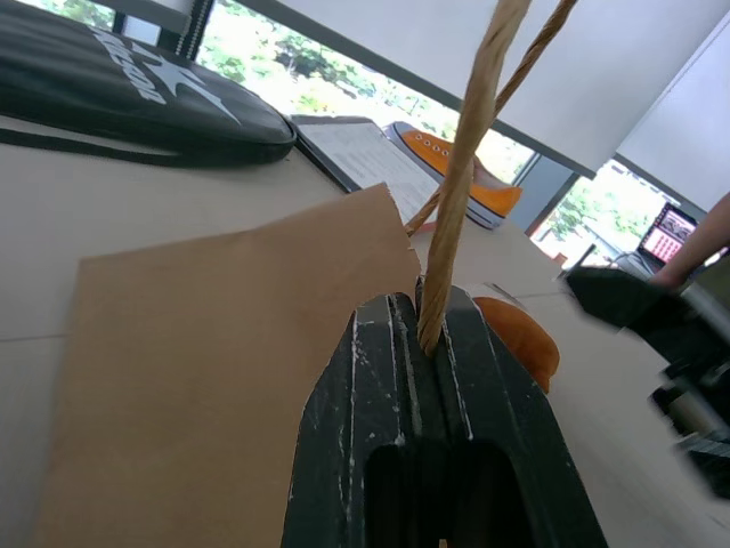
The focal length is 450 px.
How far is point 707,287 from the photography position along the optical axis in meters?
0.190

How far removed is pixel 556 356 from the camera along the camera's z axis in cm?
38.6

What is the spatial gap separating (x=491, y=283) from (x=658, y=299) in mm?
351

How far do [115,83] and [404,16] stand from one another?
646mm

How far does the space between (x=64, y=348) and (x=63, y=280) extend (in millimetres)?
46

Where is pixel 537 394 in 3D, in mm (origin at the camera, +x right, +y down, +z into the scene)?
(24, 17, 63)

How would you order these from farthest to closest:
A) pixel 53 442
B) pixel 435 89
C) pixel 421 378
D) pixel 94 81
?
pixel 435 89 → pixel 94 81 → pixel 53 442 → pixel 421 378

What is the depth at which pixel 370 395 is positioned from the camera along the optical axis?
61 millimetres

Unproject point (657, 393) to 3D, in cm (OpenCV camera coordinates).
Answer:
(13.5, 5.6, 20.8)

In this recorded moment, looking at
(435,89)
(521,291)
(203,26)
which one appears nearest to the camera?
(521,291)

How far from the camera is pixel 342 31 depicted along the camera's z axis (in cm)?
82.6

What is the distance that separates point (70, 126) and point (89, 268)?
183 mm

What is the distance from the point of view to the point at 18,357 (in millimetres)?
196

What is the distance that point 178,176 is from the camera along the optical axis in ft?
1.295

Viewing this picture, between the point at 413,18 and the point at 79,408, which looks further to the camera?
the point at 413,18

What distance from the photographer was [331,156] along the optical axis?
0.563 m

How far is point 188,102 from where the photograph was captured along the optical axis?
44.5 centimetres

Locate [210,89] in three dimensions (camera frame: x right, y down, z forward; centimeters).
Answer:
(-17.8, -20.8, 50.8)

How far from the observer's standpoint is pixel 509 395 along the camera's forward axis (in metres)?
0.061

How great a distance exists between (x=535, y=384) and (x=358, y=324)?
2.8 cm

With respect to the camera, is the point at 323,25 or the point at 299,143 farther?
the point at 323,25

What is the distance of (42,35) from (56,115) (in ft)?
0.334

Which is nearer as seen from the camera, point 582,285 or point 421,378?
point 421,378
